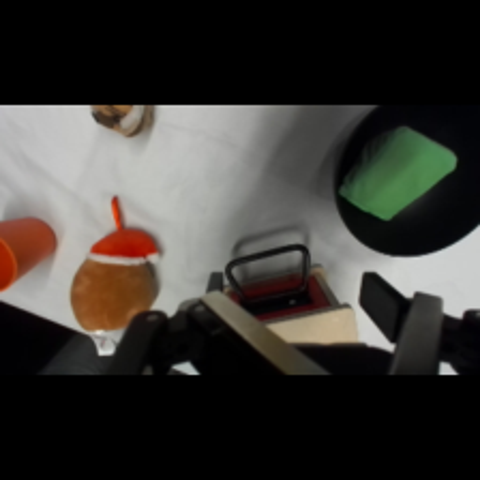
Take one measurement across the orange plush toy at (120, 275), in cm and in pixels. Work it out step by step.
Real size ≈ 13.4 cm
Edge pixels: (94, 331), (142, 233)
Size in pixels = √((142 - 94)² + (331 - 233)²) = 109 px
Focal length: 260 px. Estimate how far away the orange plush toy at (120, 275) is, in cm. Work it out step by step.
Distance from the camera = focal length × real size / size in pixels = 260 × 13.4 / 109 = 32.0 cm
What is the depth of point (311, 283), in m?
0.337
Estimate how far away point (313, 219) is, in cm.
35.0
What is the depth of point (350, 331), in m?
0.273
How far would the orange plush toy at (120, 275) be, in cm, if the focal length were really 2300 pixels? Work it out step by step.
Distance from the camera = focal length × real size / size in pixels = 2300 × 13.4 / 109 = 282.8 cm
